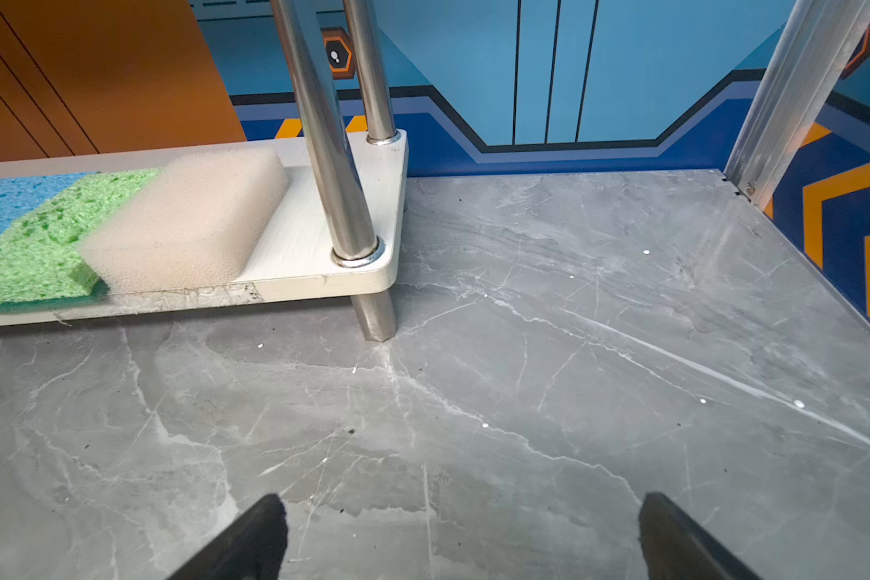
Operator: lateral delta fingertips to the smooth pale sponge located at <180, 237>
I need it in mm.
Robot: 139 millimeters left
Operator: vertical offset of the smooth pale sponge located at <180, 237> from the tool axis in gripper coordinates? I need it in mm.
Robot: 35 millimeters up
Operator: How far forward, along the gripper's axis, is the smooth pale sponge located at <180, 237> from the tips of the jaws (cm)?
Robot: Around 11.6 centimeters
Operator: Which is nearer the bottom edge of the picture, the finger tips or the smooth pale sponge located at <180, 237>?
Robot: The finger tips
